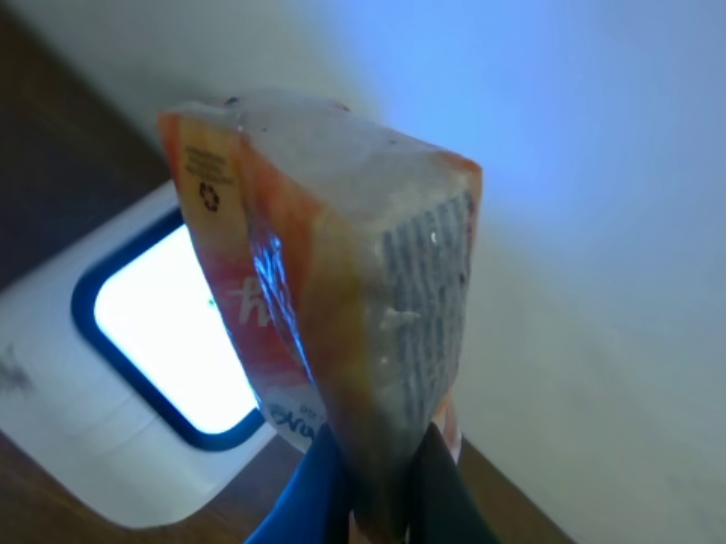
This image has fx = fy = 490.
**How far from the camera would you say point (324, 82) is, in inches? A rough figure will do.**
Point (324, 82) sits about 7 in away.

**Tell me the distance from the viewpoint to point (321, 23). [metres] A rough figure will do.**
Point (321, 23) sits about 0.17 m away.

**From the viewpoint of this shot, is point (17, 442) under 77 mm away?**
Nope.

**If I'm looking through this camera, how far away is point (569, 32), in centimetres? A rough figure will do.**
Close to 14 cm.

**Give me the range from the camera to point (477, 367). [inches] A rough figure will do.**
Estimated at 11 in.

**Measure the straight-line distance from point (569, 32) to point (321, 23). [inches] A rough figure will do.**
3 in

